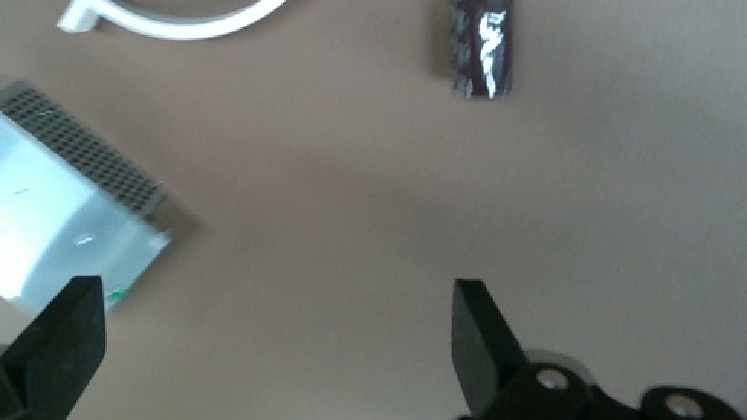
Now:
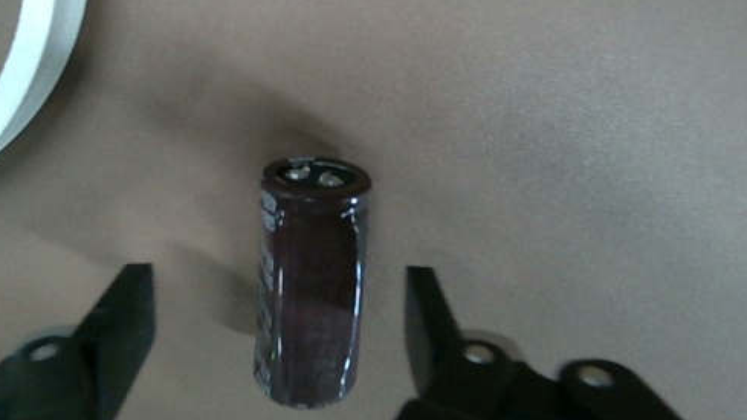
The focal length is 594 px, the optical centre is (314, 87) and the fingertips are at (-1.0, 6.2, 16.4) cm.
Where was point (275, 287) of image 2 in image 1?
[465, 29]
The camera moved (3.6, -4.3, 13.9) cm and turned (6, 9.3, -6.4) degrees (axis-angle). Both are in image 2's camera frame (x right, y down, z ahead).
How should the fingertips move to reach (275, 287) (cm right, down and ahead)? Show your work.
Match in image 1: (465, 29)
Lens distortion: small
With the camera's turn undone = (465, 29) rotated by (-6, -9.3, 6.4) degrees = (367, 103)
Parallax in y = 103 − 287 = -184 px
Pixels from centre = 103 − 87 = 16 px
Depth = (focal length × move down − pixels from centre × move ahead) / parallax = (594 × (-4.3) − 16 × 13.9) / (-184) = (-2554.2 − 222.4) / (-184) = -2776.6 / (-184) = 15.1 cm
Right of the camera = (x − centre x) × depth / focal length = (275 − 314) × 15.1 / 594 = -1.0 cm
Down from the camera = (y − centre y) × depth / focal length = (287 − 87) × 15.1 / 594 = 5.1 cm
From the fingertips = (right, down, depth) − fingertips = (-1.0, 5.1, 15.1) − (-1.0, 6.2, 16.4) = (0.0, -1.1, -1.3) cm
Between the fingers? maybe
